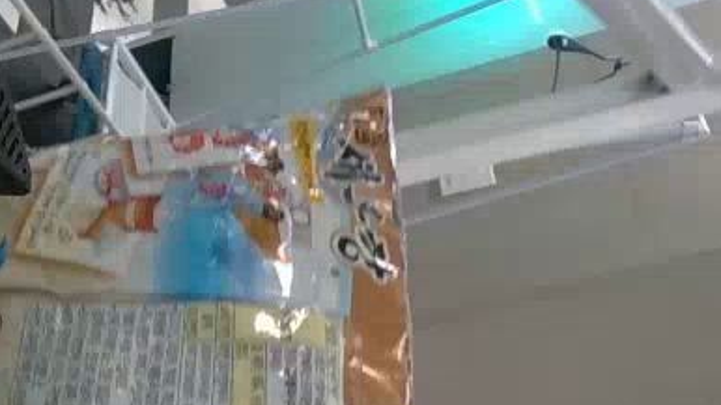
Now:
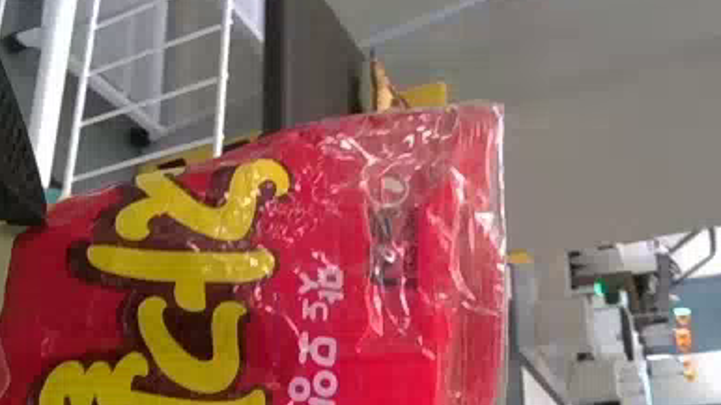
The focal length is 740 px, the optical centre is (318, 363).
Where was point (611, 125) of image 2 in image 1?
[470, 352]
